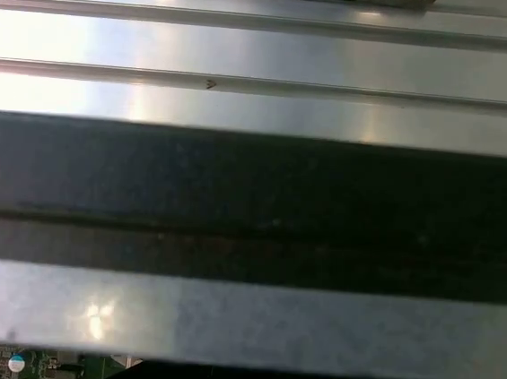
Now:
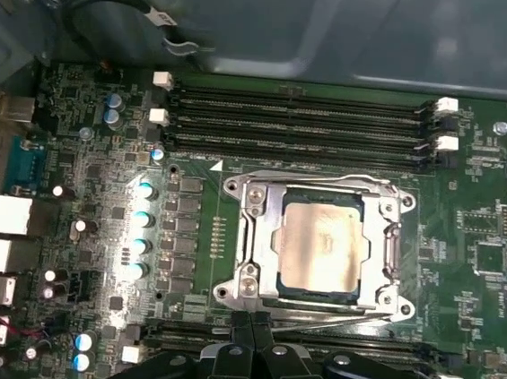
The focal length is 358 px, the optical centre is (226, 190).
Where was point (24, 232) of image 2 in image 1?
out of view
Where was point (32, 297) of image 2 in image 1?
out of view
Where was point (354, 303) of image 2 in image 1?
out of view
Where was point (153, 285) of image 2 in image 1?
out of view
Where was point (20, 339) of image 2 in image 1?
out of view
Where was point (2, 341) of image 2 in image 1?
out of view
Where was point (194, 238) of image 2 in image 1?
out of view
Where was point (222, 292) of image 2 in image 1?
out of view
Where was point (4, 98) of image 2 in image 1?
out of view
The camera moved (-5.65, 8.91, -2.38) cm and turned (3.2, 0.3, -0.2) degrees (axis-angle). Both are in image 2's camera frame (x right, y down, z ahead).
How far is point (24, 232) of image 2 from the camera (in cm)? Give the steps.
Match in image 1: out of view, so can't triangulate
Depth ≈ 15.7 cm
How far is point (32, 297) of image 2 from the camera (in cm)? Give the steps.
Match in image 1: out of view, so can't triangulate
Depth ≈ 17.6 cm
